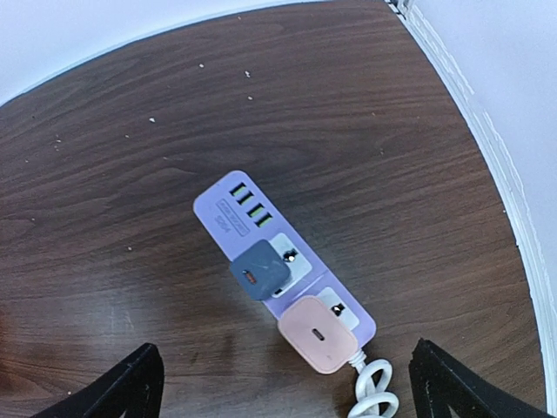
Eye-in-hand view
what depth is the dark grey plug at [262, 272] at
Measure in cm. 16.2 cm.
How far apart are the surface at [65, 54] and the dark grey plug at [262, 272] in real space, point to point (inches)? 17.8 in.
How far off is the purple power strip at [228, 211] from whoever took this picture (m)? 0.211 m.
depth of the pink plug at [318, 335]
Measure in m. 0.144 m.
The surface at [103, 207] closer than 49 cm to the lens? Yes.
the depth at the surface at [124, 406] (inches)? 2.5 in.
